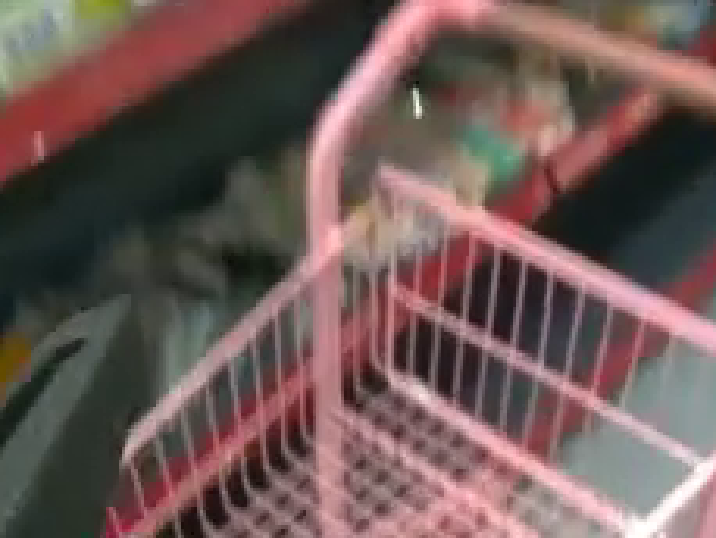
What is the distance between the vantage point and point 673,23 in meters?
1.425

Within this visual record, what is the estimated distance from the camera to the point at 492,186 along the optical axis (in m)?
1.224

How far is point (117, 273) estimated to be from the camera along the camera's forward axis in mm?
1184

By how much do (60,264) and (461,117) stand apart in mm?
515

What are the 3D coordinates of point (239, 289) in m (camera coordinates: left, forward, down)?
(0.121, 1.113, 0.024)

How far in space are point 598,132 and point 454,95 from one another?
7.65 inches

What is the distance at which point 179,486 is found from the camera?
1.020 metres

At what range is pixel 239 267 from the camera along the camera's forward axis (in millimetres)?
1144

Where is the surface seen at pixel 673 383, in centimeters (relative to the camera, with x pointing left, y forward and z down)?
(-51.8, 163.6, 18.6)

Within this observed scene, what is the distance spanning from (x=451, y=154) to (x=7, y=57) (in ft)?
2.079

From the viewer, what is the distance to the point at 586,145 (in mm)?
1286

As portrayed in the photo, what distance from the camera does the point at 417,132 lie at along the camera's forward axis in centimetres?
131.2

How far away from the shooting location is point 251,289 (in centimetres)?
111.2

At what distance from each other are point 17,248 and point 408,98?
522 millimetres

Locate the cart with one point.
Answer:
(673,73)
